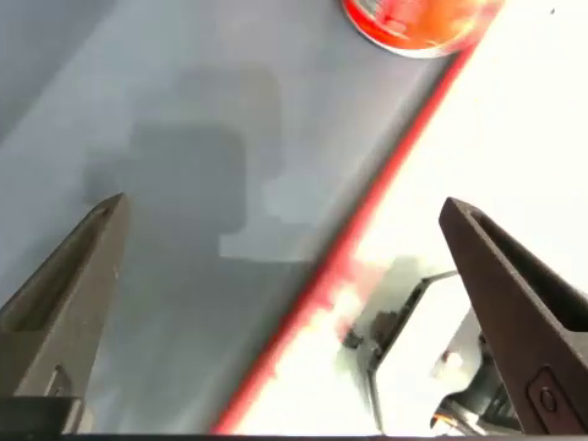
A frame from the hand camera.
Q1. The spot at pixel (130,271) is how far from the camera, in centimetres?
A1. Approx. 16.5cm

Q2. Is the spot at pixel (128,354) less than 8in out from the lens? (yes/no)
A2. Yes

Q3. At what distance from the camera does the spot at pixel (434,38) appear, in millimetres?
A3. Approx. 185mm

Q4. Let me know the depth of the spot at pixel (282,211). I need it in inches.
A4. Approx. 6.8in

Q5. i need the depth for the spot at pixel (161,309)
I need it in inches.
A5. Approx. 6.4in

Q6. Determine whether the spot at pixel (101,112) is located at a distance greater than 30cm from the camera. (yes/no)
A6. No

